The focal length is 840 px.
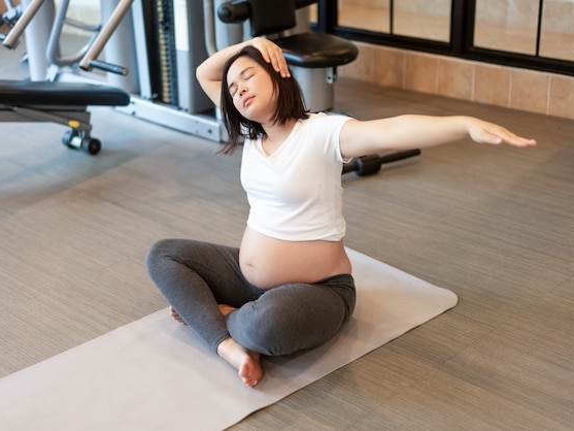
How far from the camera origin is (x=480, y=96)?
3.93 meters

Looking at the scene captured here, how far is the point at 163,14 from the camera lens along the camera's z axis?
12.0 ft

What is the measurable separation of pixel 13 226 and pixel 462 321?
152 cm

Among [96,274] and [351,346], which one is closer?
[351,346]

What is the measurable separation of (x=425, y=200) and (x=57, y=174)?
1406mm

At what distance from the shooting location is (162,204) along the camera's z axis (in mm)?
2967

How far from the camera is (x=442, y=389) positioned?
1.93m

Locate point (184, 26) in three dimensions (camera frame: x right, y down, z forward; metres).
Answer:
(-0.43, -0.79, 3.54)

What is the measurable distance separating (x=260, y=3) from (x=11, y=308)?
1.64m

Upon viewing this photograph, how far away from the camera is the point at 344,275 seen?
2.09 meters

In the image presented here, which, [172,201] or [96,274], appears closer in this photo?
[96,274]

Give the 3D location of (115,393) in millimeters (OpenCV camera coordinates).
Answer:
(-390, 405, 1919)

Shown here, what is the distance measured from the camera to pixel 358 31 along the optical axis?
14.2 ft

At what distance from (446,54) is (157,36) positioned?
136 cm

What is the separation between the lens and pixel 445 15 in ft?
13.2

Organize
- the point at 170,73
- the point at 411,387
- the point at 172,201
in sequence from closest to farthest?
the point at 411,387 < the point at 172,201 < the point at 170,73

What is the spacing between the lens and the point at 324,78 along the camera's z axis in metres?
3.68

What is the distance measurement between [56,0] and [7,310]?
3.15 meters

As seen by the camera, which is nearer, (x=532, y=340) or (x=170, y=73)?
(x=532, y=340)

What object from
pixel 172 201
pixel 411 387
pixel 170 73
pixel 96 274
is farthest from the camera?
pixel 170 73

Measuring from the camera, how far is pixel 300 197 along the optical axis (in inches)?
77.0

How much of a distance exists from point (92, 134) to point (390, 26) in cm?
158

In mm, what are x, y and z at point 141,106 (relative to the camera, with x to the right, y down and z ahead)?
(-662, -495, 3841)
